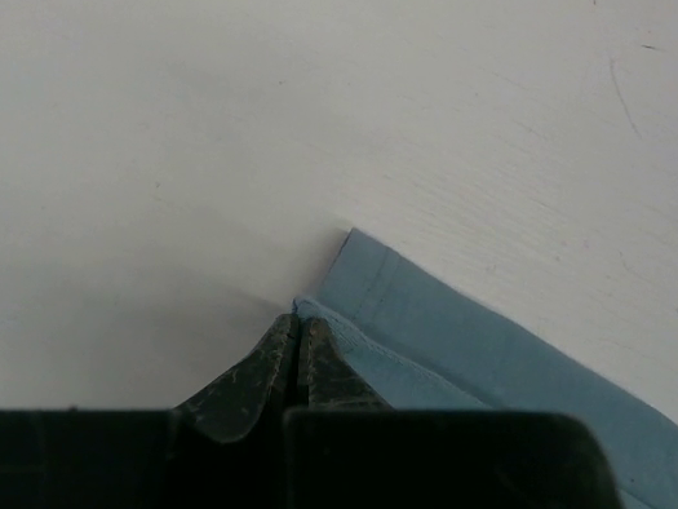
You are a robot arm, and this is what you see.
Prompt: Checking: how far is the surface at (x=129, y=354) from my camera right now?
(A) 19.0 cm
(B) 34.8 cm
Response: A

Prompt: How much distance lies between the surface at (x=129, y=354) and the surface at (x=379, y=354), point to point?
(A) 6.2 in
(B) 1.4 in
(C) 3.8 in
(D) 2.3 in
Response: C

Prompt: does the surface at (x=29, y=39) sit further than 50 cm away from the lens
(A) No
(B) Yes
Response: A

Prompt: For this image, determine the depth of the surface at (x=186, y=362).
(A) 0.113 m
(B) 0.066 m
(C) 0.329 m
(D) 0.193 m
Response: D

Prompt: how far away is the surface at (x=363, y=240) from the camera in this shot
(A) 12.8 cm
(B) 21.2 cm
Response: B

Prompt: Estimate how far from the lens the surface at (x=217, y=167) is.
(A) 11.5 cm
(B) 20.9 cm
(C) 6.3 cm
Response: B

